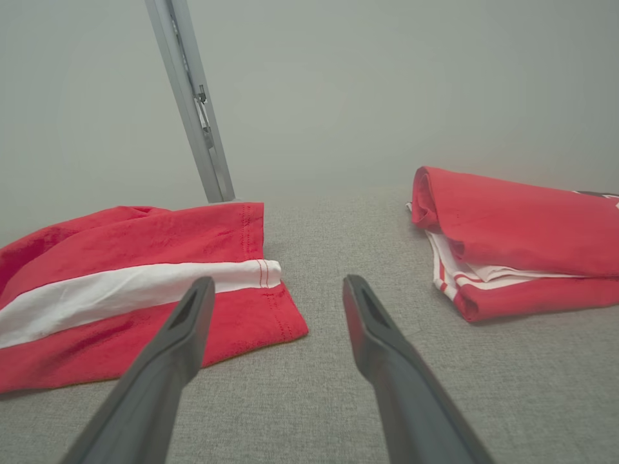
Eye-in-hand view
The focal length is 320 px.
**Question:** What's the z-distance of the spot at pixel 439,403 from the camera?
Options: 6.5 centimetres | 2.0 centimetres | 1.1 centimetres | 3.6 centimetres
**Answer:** 6.5 centimetres

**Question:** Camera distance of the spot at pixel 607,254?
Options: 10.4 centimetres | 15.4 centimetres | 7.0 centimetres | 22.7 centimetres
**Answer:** 22.7 centimetres

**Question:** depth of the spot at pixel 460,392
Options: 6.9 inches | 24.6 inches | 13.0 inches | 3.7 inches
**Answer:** 6.9 inches

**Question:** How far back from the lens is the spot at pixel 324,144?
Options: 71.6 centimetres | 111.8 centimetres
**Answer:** 71.6 centimetres

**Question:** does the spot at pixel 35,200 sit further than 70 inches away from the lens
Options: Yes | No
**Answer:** No

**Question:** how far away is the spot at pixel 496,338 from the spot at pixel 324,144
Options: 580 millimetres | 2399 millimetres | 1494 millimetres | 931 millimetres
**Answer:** 580 millimetres

